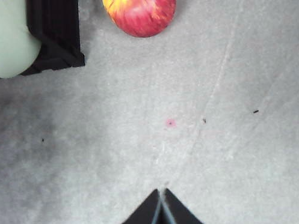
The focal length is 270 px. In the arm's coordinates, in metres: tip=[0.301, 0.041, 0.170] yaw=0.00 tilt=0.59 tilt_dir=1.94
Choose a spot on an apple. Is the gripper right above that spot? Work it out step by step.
Apple: at (140, 14)
Spot straight below the gripper: (195, 193)
Offset right in the picture ≈ -0.044 m
Offset up in the picture ≈ 0.168 m
Picture right, in the arm's axes = (cos(yaw), sin(yaw)) = (cos(0.00), sin(0.00)) = (1.000, 0.000)
Picture up, in the arm's axes = (-sin(yaw), cos(yaw)) = (0.000, 1.000)
Move = offset right × picture right + offset up × picture up = -0.044 × (1.000, 0.000) + 0.168 × (0.000, 1.000) = (-0.044, 0.168) m
Goal = tip + move = (0.301, 0.041) + (-0.044, 0.168) = (0.257, 0.209) m
Length of the move = √((-0.044)² + 0.168²) = 0.174 m
Lined up (within 0.02 m)? 0.174 ≥ 0.02, so no
